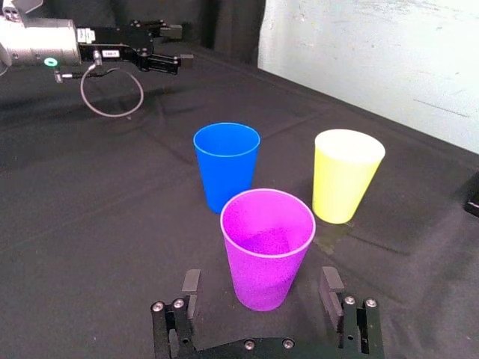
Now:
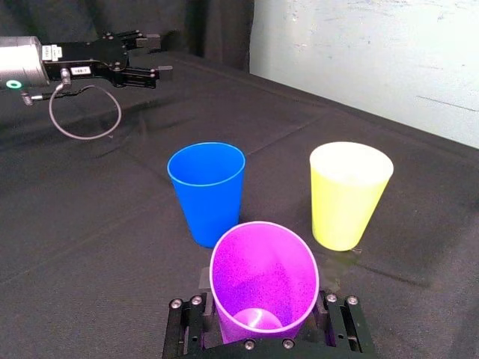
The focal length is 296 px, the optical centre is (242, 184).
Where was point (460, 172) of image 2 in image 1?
[445, 166]
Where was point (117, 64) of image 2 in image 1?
[144, 50]
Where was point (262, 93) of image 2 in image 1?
[270, 87]
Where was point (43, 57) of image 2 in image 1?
[79, 39]
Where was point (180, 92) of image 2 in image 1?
[193, 81]
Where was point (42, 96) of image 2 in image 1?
[72, 75]
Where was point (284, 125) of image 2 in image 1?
[290, 116]
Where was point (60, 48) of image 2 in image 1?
[93, 32]
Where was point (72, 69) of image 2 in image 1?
[103, 52]
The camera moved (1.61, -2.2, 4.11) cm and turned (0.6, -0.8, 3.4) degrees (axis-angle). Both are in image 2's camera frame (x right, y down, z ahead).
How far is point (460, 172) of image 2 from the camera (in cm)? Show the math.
Match in image 1: (445, 166)
Lens distortion: small
Without the rotation = (445, 166) rotated by (-0.6, 0.8, -3.4) degrees = (450, 157)
Disparity in y = 157 - 172 = -15 px
Pixels from centre = 157 - 184 = -27 px
Depth = (focal length * move down - pixels from centre * move ahead) / disparity = (296 * (-2.2) - (-27) * 4.11) / (-15) = (-651.2 - (-110.97)) / (-15) = -540.23 / (-15) = 36.0 cm
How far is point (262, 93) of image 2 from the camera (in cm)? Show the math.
Match in image 1: (270, 87)
Lens distortion: small
Without the rotation = (270, 87) rotated by (-0.6, 0.8, -3.4) degrees = (268, 89)
Disparity in x = 268 - 262 = 6 px, too small to triangulate
Depth by eye ~ 57.0 cm
